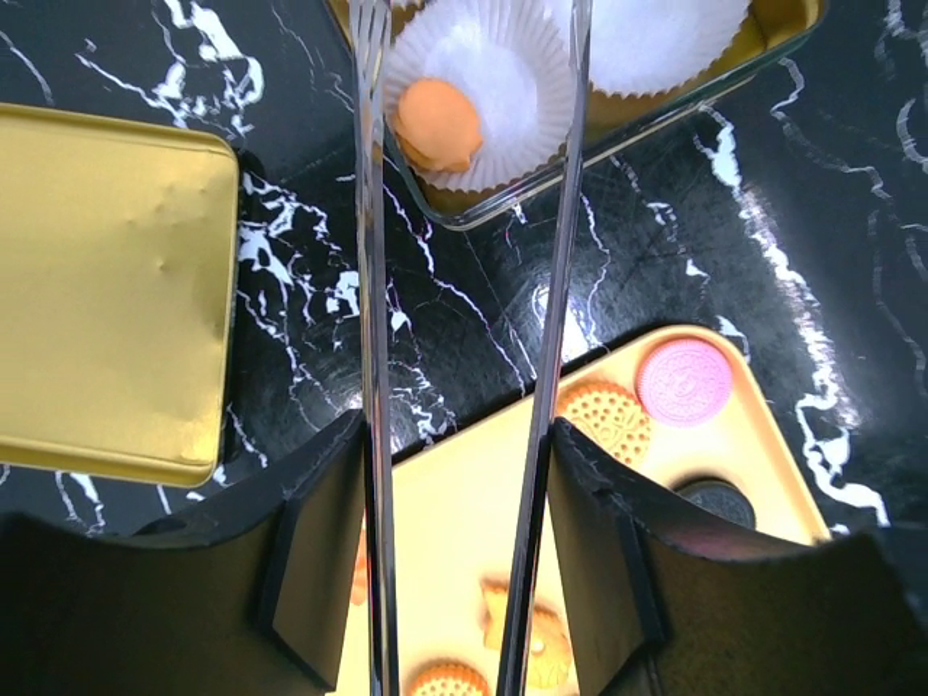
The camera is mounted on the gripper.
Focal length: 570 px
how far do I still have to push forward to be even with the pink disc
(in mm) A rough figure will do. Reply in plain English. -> For the fingertips to be even with the pink disc, the arm must advance 86 mm.
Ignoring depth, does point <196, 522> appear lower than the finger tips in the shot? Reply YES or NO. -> YES.
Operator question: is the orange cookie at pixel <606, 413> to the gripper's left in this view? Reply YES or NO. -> NO
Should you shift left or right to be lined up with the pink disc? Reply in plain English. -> To center on the pink disc, the arm must translate right.
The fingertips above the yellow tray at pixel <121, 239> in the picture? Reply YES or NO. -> NO.
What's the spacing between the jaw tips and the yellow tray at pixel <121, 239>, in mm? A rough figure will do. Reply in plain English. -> From the fingertips, the distance to the yellow tray at pixel <121, 239> comes to 229 mm.
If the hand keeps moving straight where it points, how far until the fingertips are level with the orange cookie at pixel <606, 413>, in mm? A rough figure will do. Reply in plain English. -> Ignoring sideways offset, the orange cookie at pixel <606, 413> is ahead of the fingertips along the approach axis by 74 mm.
